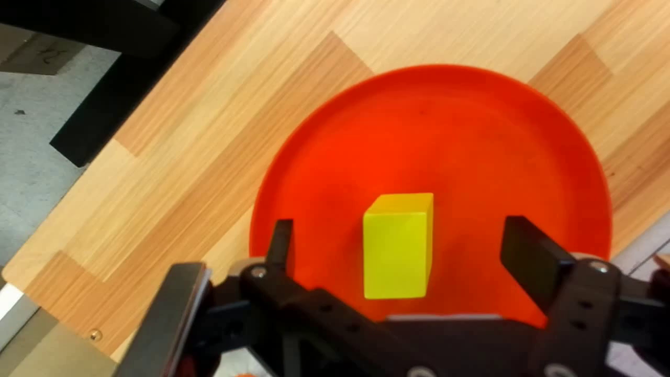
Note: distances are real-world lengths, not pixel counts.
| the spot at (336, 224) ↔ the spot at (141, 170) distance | 108 mm |
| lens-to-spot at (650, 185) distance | 215 mm |
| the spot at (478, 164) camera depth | 205 mm |
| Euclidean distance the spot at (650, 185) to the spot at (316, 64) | 196 mm |
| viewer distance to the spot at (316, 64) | 196 mm |
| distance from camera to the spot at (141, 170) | 206 mm |
